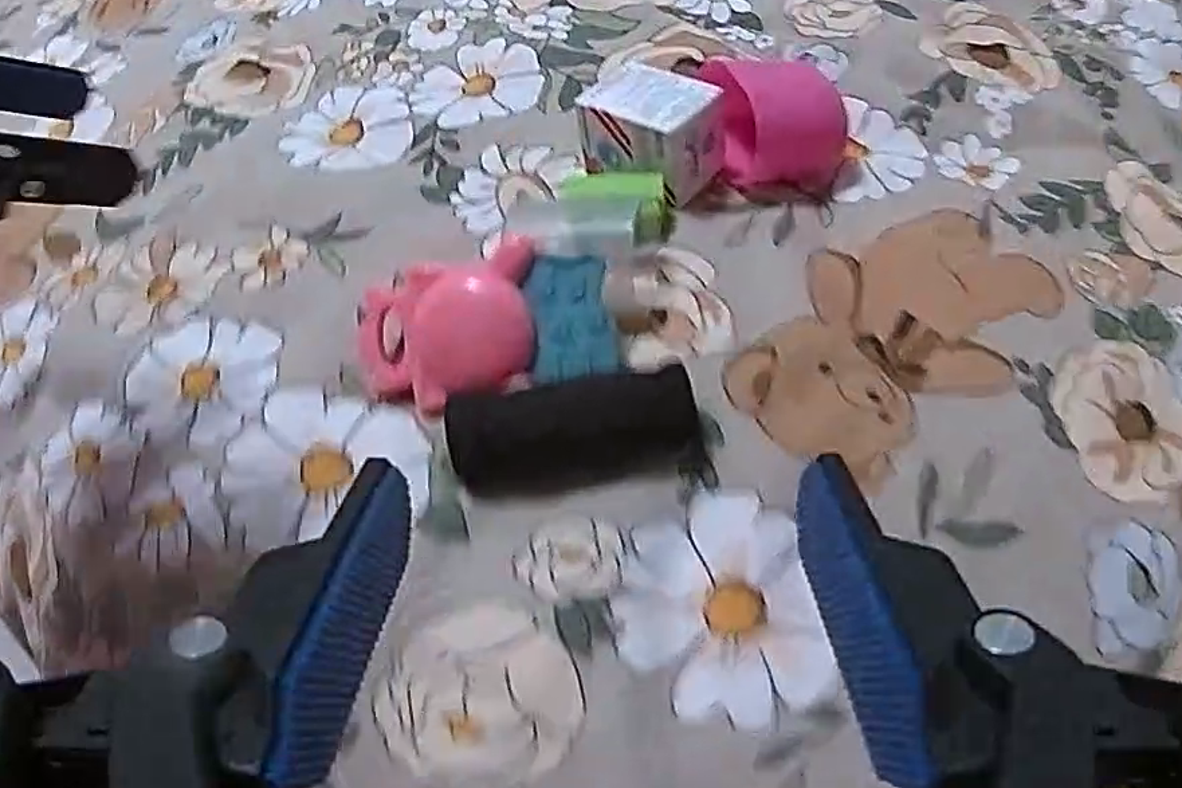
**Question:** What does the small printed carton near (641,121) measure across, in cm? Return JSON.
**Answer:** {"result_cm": 6.8}

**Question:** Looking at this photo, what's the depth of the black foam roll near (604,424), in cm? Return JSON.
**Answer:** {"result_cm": 27.2}

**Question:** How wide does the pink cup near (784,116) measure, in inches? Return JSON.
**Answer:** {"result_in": 2.4}

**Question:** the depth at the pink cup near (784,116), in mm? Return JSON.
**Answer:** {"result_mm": 365}

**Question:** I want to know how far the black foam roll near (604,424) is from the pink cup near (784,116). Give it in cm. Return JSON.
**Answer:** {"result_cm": 17.4}

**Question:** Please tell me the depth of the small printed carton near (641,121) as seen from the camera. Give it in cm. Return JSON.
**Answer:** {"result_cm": 35.8}

